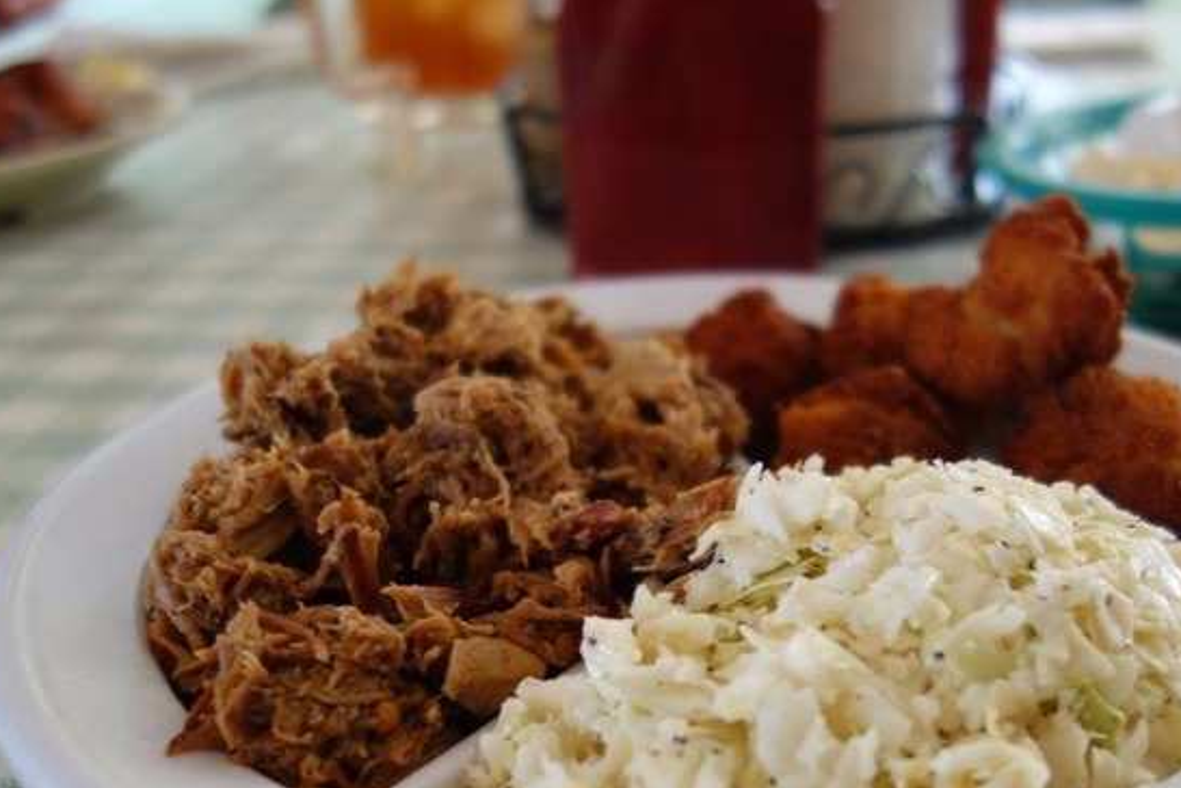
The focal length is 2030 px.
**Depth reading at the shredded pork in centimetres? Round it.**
around 34 cm

